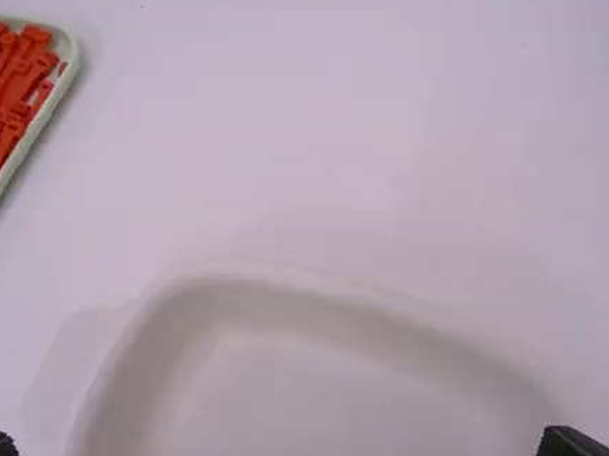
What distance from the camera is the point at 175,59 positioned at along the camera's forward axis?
35.1cm

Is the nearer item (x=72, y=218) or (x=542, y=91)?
(x=72, y=218)

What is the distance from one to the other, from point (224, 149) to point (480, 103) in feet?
0.486

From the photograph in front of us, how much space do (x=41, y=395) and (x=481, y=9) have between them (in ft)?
1.090

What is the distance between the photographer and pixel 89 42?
364 millimetres

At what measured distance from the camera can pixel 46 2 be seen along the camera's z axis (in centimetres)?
38.6

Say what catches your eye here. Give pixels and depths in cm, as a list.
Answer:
- bowl (316, 435): 23.3 cm
- green-rimmed tray (68, 57): 34.9 cm

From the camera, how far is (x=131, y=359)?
0.223 m

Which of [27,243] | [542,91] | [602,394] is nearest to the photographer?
[602,394]

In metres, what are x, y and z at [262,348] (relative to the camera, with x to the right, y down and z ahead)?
(-0.020, 0.057, 0.253)

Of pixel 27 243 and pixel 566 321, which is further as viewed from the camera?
pixel 27 243

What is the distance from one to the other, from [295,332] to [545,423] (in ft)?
0.356

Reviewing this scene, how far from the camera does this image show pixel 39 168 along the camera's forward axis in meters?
0.316

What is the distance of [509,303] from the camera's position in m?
0.262

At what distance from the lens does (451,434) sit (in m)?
0.230

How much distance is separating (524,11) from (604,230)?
0.155 m

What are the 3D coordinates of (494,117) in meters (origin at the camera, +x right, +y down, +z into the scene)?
(0.106, -0.061, 0.315)

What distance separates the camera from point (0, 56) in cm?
34.5
